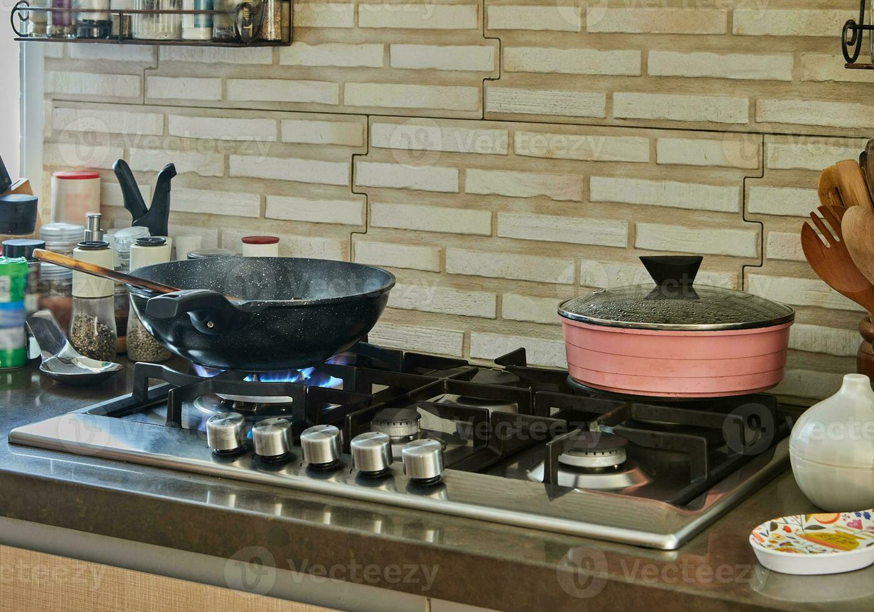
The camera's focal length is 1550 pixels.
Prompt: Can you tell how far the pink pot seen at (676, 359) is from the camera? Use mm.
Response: 1602 millimetres.

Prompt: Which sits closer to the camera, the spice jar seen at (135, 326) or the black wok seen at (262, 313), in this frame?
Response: The black wok is in front.

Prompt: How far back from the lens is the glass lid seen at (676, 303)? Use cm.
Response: Depth: 164.3 centimetres.

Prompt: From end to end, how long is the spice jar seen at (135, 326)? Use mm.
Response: Looks like 158 millimetres.

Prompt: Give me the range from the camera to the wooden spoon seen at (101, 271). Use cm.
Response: Estimated at 172.7 centimetres.

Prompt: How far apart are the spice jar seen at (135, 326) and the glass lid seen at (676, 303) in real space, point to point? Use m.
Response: About 0.726 metres, straight-line.

